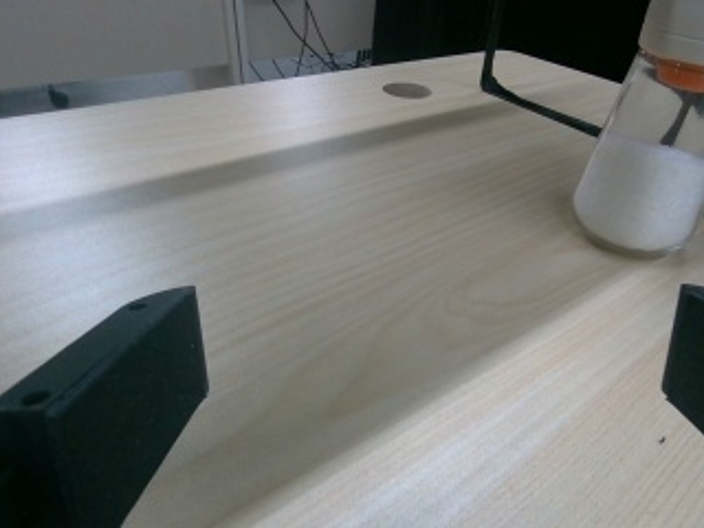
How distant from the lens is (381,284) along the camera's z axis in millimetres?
272

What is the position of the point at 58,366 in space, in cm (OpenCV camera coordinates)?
(-3.9, 1.4, 6.7)

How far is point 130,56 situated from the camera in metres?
1.447

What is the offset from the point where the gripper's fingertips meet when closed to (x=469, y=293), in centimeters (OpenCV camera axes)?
(4.7, 1.0, 15.6)

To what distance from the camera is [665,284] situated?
0.919ft

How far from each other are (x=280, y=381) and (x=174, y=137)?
278mm

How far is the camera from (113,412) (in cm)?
6.8

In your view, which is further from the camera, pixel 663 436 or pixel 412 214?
pixel 412 214

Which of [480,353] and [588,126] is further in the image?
[588,126]

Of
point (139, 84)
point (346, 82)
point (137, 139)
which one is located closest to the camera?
point (137, 139)

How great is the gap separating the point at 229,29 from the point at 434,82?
45.99 inches

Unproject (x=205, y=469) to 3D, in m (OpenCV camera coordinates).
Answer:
(-0.054, 0.077, 0.183)

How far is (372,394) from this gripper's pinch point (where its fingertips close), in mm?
113

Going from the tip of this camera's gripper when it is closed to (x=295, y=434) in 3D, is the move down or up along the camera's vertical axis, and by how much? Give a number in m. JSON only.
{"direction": "down", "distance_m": 0.063}

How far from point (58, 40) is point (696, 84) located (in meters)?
1.565

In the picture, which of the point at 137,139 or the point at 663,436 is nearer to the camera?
the point at 663,436

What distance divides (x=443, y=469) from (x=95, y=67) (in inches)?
62.86

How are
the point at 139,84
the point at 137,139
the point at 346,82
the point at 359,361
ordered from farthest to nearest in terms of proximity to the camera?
1. the point at 139,84
2. the point at 346,82
3. the point at 137,139
4. the point at 359,361

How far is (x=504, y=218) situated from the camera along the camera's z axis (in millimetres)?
334

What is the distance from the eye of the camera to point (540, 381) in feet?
0.718

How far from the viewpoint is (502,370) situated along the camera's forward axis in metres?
0.223

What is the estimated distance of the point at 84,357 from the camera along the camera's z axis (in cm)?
6.9

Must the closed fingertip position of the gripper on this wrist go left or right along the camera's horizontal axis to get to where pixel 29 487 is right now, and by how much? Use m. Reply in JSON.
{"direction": "left", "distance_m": 0.058}

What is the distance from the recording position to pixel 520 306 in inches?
10.22

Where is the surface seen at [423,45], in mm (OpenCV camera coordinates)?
(189, -574, 1234)

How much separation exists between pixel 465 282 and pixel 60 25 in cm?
150.6

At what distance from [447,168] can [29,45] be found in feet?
4.639
